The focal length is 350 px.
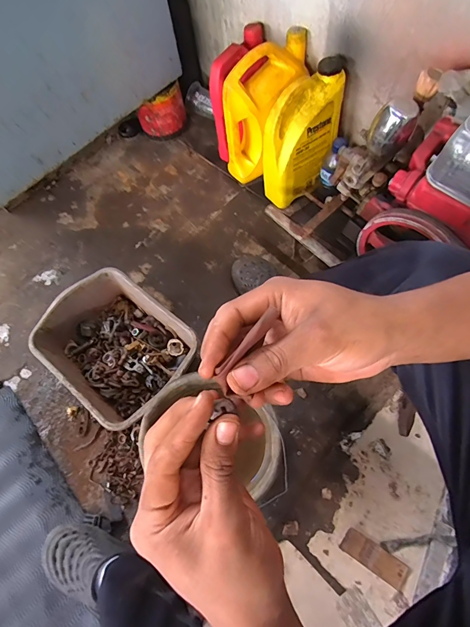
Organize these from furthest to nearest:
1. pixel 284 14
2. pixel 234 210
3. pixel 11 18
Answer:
1. pixel 234 210
2. pixel 284 14
3. pixel 11 18

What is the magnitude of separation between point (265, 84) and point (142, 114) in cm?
40.2

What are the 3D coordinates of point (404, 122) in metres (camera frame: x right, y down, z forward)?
(0.286, -0.322, 0.584)

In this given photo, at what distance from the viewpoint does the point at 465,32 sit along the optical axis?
58.2 cm

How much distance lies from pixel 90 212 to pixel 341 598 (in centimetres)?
112.2

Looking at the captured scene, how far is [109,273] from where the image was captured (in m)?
0.834

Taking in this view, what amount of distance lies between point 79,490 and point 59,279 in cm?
54.0

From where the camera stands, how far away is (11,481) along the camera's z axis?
76.4cm

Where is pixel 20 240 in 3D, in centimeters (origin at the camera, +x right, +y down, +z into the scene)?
(-62.2, -21.2, 100.7)

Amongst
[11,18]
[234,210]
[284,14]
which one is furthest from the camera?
[234,210]

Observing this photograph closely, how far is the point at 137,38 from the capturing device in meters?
0.810

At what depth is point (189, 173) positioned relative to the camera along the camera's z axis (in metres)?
1.066

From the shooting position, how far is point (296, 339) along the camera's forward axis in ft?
0.681

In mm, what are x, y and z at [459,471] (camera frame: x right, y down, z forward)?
(264, 186, 407)

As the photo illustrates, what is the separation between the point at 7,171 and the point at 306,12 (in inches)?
29.38

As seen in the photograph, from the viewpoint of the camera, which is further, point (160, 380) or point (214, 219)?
point (214, 219)

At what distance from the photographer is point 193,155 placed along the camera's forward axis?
1.087 metres

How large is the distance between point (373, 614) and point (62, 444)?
0.719 meters

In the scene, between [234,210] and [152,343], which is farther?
[234,210]

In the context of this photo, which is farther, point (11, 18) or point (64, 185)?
point (64, 185)

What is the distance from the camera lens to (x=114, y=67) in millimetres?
824

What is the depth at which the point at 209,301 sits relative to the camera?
2.976 feet

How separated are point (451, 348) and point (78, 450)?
787mm
